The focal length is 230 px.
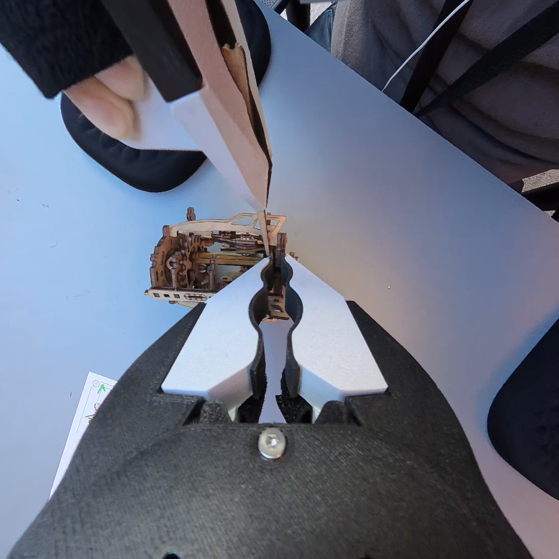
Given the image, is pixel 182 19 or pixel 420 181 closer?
pixel 182 19

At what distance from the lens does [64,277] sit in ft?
0.712

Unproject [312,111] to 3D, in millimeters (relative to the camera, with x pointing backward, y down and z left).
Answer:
(-207, -148, -29)

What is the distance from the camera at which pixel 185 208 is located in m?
0.213

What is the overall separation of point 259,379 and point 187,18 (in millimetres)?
105

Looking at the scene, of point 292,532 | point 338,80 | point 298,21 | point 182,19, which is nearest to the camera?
point 292,532

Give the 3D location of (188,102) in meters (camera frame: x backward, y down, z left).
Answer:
(-0.072, -0.055, 0.028)

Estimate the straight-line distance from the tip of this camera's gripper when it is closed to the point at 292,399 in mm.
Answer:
139

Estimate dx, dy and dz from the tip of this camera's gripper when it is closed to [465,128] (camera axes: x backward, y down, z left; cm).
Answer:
(-6.9, -12.9, -17.7)

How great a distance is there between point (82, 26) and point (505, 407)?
0.333 meters

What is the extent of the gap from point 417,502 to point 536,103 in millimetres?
258

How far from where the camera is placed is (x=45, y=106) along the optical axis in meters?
0.212

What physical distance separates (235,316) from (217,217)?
5.81 inches

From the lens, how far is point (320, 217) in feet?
0.691

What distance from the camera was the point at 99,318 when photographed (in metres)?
0.218

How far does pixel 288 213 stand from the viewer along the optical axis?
0.211 m

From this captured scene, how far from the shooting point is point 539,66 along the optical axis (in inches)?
5.92

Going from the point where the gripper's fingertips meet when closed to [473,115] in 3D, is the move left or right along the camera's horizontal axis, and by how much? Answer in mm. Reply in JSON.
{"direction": "right", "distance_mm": 171}

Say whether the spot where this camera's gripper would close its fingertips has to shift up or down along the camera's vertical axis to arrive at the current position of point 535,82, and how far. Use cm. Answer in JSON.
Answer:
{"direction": "up", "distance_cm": 11.8}

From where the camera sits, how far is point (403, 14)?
18.2 cm

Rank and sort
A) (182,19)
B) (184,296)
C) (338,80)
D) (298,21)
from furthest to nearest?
(298,21) > (338,80) > (184,296) > (182,19)

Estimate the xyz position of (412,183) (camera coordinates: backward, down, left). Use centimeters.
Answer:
(-20.7, -8.5, -11.7)

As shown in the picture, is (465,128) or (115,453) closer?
(115,453)

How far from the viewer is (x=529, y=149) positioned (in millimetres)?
208

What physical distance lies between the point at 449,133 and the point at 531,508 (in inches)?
14.06

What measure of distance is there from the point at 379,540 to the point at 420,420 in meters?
0.027
